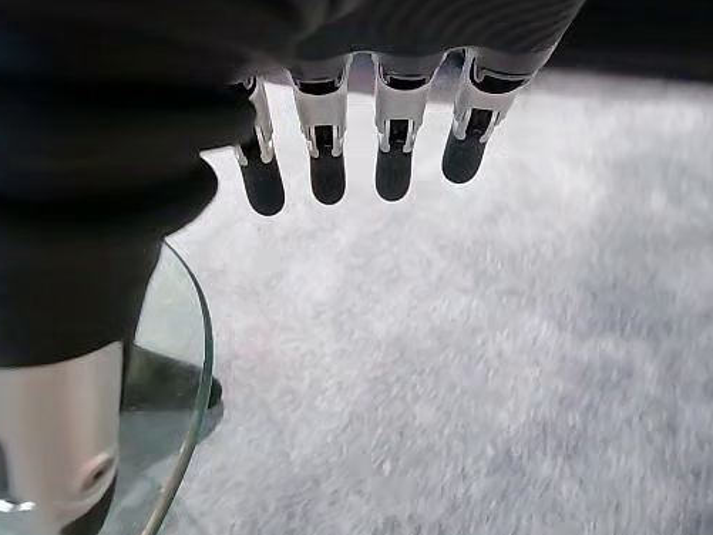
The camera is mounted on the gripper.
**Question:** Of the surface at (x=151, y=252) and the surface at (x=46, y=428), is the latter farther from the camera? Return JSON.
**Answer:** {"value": true}

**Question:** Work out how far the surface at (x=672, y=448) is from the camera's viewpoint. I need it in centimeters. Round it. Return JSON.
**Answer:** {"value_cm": 60}

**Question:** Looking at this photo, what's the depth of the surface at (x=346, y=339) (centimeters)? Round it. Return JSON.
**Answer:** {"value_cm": 75}

